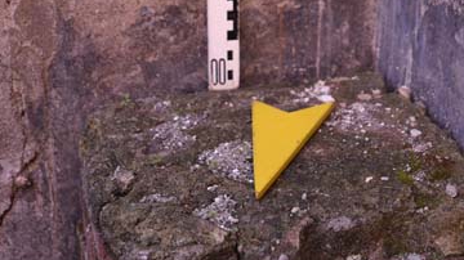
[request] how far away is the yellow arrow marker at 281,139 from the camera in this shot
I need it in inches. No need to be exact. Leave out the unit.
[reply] 39
